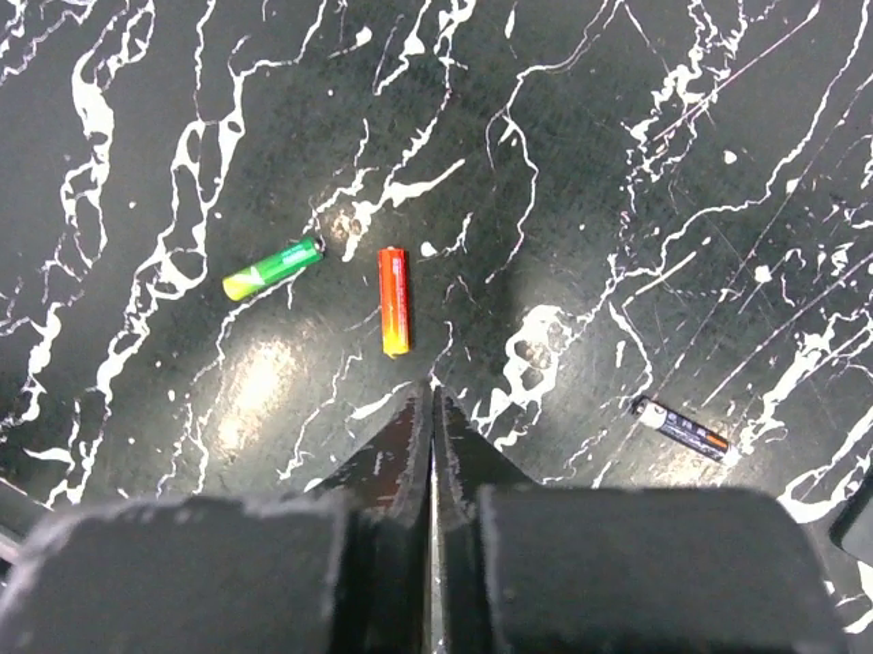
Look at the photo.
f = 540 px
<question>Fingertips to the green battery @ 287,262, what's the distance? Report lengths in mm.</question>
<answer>about 105 mm</answer>
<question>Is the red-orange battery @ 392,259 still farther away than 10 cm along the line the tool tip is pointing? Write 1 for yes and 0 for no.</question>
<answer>0</answer>
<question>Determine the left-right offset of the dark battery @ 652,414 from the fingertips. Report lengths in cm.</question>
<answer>right: 8.7 cm</answer>
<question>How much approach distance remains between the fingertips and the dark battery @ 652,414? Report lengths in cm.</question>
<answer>about 3.2 cm</answer>
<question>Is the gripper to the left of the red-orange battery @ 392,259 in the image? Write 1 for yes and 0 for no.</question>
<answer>0</answer>
